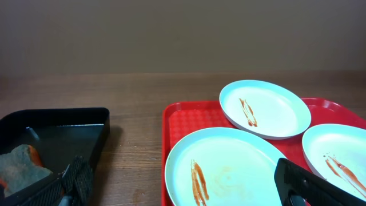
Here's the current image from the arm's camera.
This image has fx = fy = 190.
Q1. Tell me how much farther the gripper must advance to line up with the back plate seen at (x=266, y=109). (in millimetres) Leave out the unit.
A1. 292

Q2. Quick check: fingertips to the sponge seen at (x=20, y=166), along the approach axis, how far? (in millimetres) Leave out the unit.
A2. 115

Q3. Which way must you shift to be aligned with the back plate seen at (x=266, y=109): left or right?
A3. right

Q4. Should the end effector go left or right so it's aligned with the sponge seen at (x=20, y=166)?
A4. left

